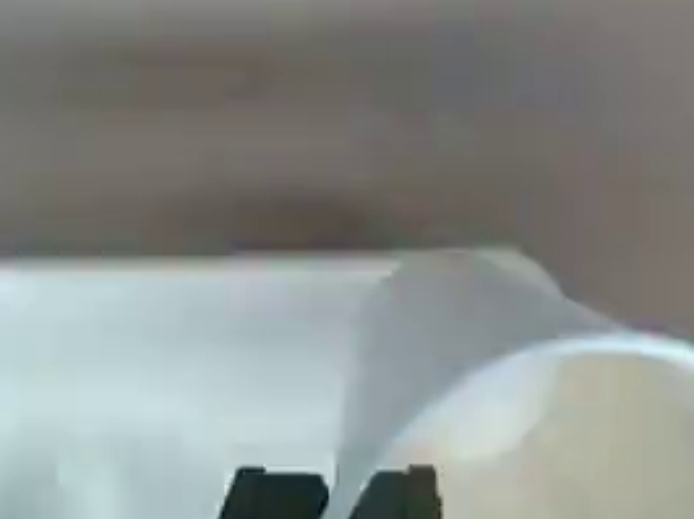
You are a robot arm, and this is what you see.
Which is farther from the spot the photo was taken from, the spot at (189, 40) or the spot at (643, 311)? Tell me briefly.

My answer is the spot at (643, 311).

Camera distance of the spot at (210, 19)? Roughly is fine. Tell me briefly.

I'd estimate 0.35 m.

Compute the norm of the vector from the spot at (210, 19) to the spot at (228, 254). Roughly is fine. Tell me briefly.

They're about 0.09 m apart.

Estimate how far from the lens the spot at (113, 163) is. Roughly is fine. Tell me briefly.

It's about 0.36 m away.

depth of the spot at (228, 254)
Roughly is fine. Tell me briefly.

0.38 m or so.

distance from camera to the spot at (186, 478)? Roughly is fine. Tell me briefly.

About 0.40 m from the camera.

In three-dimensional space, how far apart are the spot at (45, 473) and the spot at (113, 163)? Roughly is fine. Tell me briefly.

Roughly 0.12 m in a straight line.

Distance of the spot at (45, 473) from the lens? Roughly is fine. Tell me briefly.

I'd say 0.39 m.

